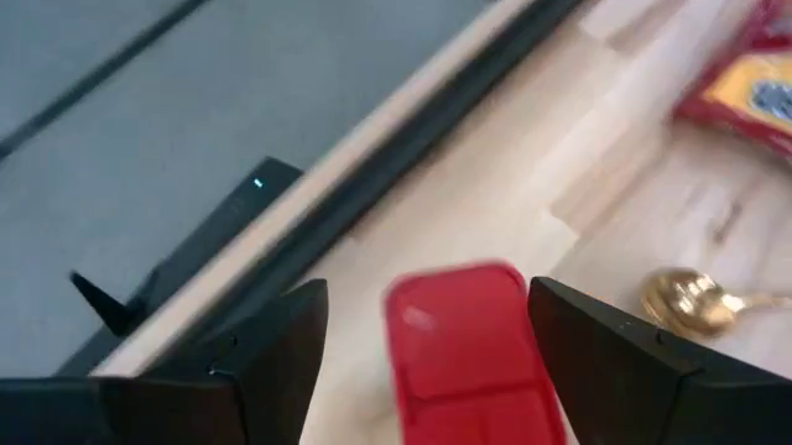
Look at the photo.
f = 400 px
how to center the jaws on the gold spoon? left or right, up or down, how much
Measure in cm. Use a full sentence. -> To line the gripper up with the gold spoon, it should move 12.4 centimetres right and 3.8 centimetres down.
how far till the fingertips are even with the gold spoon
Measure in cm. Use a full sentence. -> The along-axis distance from the fingertips to the gold spoon works out to 6.2 centimetres.
